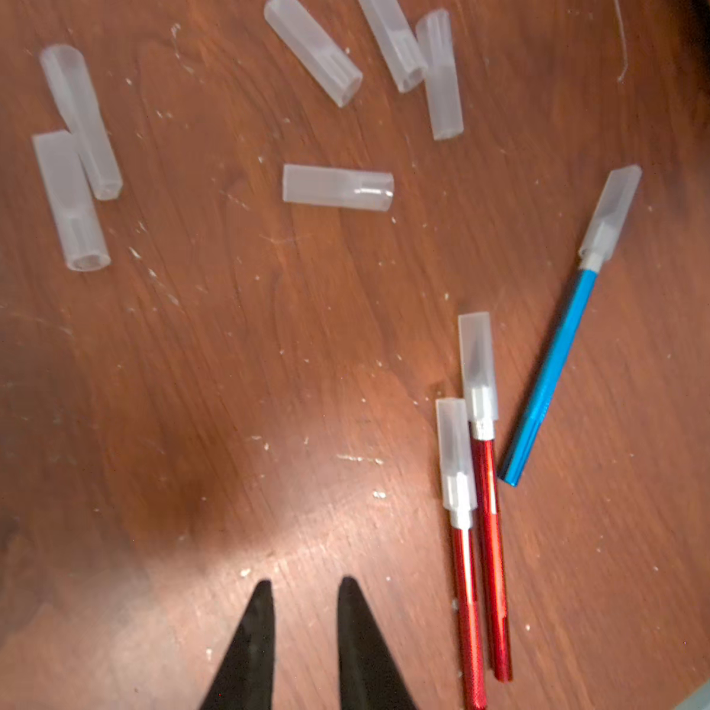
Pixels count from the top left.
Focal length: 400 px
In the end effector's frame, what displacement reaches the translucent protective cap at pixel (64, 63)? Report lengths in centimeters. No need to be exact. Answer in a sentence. Go 8 centimetres left, 11 centimetres up and 10 centimetres forward.
